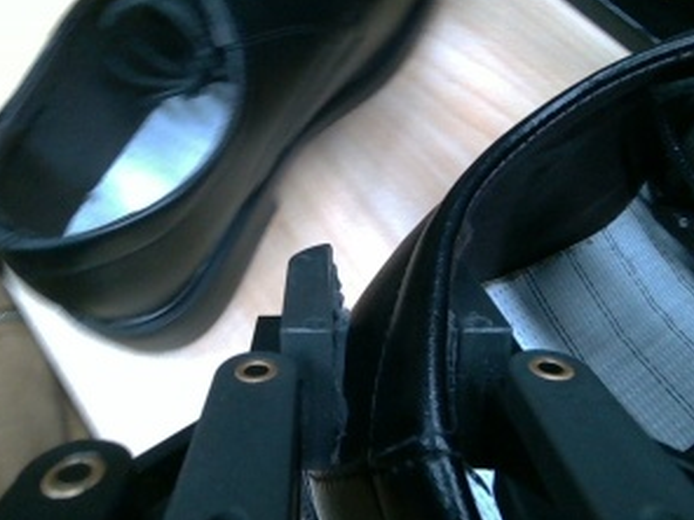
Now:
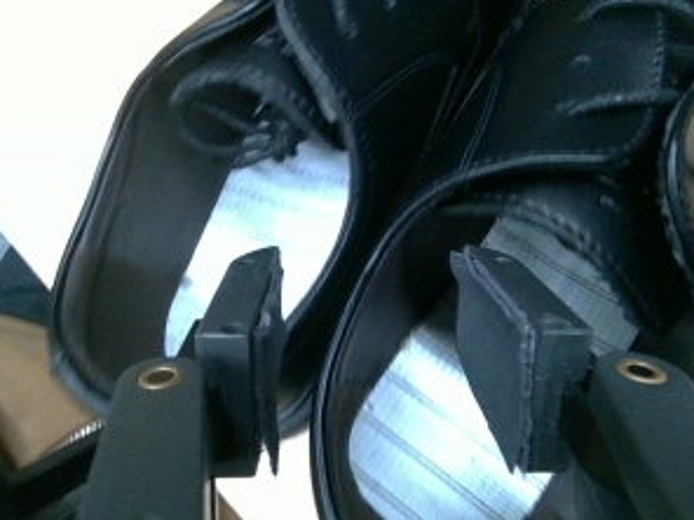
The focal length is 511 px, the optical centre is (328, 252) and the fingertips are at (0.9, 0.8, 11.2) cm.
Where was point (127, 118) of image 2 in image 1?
[68, 29]
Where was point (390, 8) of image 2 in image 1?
out of view
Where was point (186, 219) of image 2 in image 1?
[102, 140]
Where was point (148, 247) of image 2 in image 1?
[64, 152]
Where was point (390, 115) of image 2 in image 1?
[271, 58]
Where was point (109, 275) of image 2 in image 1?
[22, 162]
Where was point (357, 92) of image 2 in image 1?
[250, 28]
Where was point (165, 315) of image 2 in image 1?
[67, 220]
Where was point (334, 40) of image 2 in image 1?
out of view
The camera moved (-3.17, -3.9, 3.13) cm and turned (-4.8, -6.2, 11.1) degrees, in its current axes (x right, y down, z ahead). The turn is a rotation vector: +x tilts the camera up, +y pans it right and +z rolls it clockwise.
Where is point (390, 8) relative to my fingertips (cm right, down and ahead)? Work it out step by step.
In image 1: out of view, so can't triangulate
Estimated depth ~ 13.6 cm
Right of the camera = (x - centre x) * depth / focal length = (390 - 328) * 13.6 / 511 = 1.7 cm
Down from the camera = (y - centre y) * depth / focal length = (8 - 252) * 13.6 / 511 = -6.5 cm
From the fingertips = (right, down, depth) - fingertips = (1.7, -6.5, 13.6) - (0.9, 0.8, 11.2) = (0.8, -7.3, 2.4) cm
If I closed now, would that point be between the fingertips? no
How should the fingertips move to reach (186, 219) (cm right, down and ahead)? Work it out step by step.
In image 1: (102, 140)
Lens distortion: small
Corrected for the turn = (102, 140) rotated by (4.8, 6.2, -11.1) degrees = (141, 140)
Parallax in y = 140 - 219 = -79 px
Pixels from centre = 140 - 252 = -112 px
Depth = (focal length * move down - pixels from centre * move ahead) / parallax = (511 * (-3.9) - (-112) * 3.13) / (-79) = (-1992.9 - (-350.56)) / (-79) = -1642.34 / (-79) = 20.8 cm
Right of the camera = (x - centre x) * depth / focal length = (186 - 328) * 20.8 / 511 = -5.8 cm
Down from the camera = (y - centre y) * depth / focal length = (219 - 252) * 20.8 / 511 = -1.3 cm
From the fingertips = (right, down, depth) - fingertips = (-5.8, -1.3, 20.8) - (0.9, 0.8, 11.2) = (-6.7, -2.1, 9.6) cm
If I closed now, would that point be between the fingertips? no
